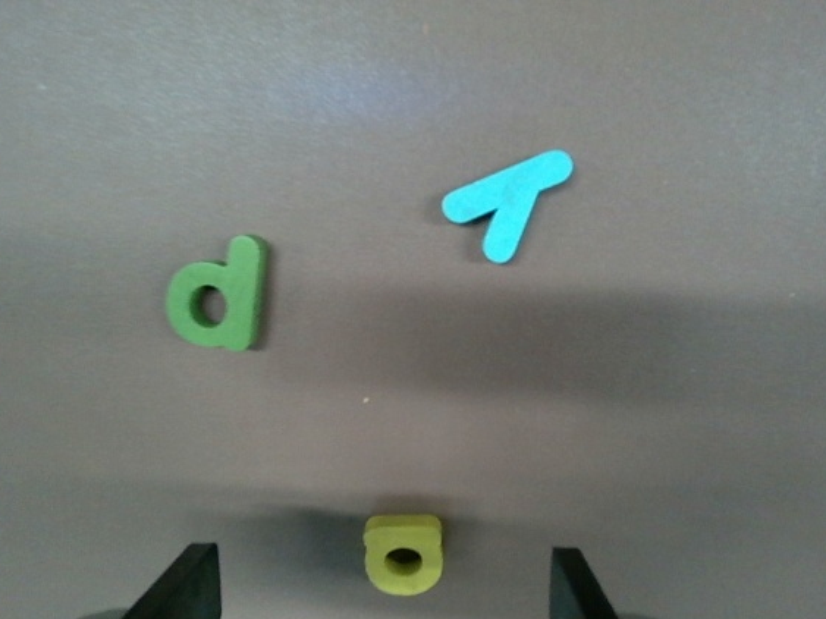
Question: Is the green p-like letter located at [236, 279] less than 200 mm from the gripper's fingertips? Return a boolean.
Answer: true

